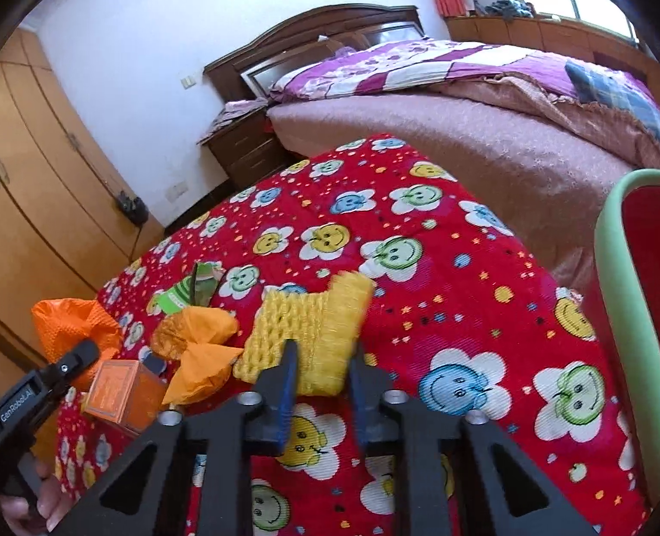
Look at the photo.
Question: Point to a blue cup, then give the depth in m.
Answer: Not in view.

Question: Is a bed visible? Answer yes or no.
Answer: Yes.

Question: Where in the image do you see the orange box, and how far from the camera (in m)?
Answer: <124, 389>, 0.11m

